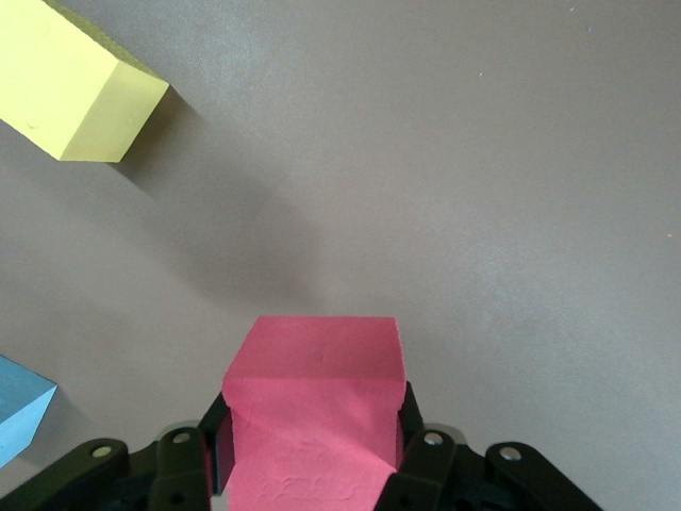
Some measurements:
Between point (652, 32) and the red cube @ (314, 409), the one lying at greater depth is point (652, 32).
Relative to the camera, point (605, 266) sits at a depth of 283 millimeters.
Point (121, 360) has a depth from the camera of 301 millimeters.
